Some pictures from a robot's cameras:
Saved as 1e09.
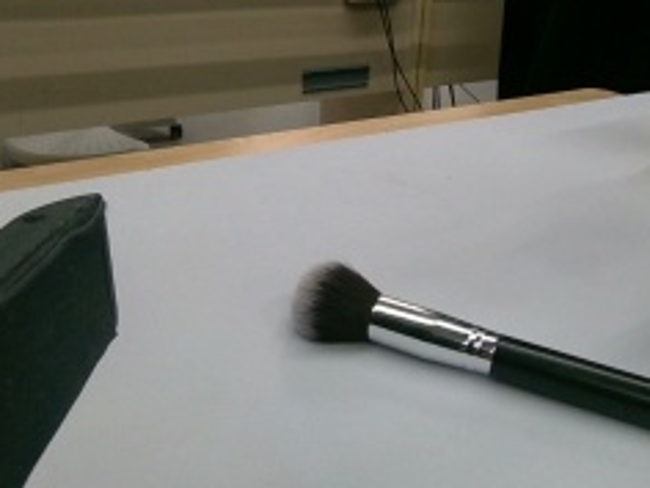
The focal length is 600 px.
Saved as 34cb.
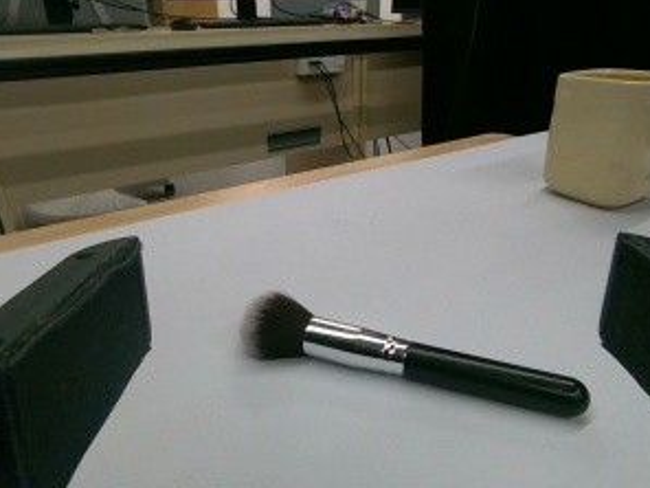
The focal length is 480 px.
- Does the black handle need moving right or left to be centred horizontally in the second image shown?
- left
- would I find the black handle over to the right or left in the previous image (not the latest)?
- right
